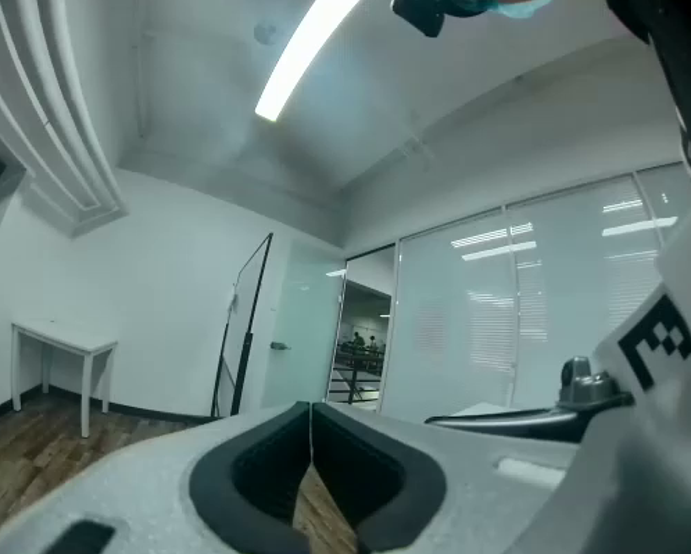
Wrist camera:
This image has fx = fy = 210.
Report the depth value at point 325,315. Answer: 2.7 m
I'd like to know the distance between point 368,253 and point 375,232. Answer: 0.3 m
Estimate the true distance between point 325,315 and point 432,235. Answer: 1.6 m
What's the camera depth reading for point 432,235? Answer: 2.2 m
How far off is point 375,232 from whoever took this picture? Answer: 2.8 m
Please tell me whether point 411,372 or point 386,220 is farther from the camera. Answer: point 386,220
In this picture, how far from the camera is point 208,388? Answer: 1.7 m
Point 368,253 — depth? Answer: 2.8 m
